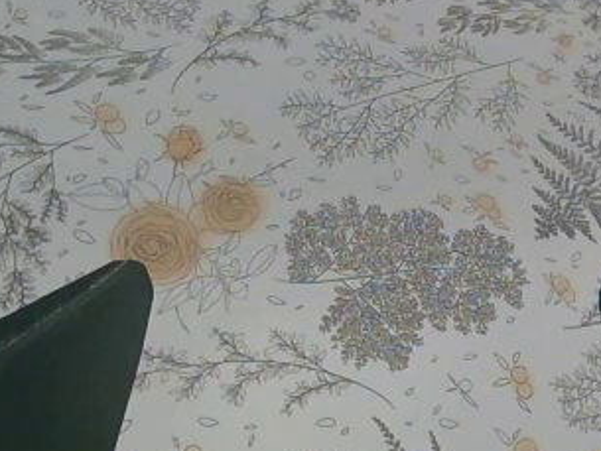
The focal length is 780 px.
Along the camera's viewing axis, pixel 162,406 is 32.9 cm out.
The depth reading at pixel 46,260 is 34.0 cm.
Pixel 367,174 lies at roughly 40.5 cm from the camera.
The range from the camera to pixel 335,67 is 42.8 cm.
